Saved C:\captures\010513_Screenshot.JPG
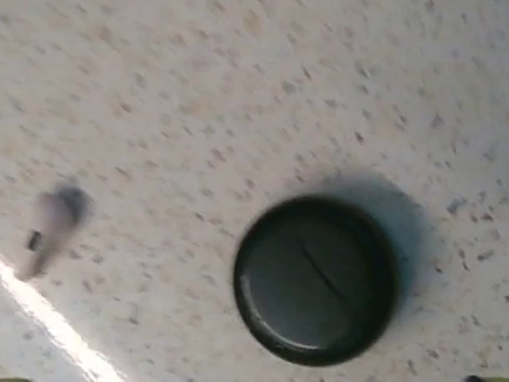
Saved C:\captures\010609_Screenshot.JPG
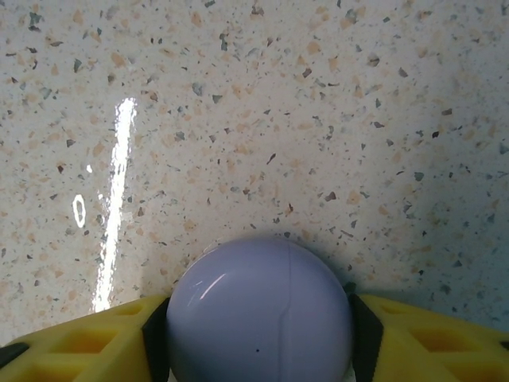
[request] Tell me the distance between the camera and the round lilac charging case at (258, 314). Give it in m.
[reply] 0.074 metres
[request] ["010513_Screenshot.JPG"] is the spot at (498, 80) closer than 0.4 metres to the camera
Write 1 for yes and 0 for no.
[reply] 1
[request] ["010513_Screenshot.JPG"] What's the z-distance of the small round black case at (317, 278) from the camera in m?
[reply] 0.181 metres
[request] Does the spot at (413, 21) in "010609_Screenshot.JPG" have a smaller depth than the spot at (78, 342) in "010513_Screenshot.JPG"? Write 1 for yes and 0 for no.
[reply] 1
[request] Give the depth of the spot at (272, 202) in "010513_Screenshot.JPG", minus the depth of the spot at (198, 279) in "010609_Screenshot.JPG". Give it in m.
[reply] 0.129 metres
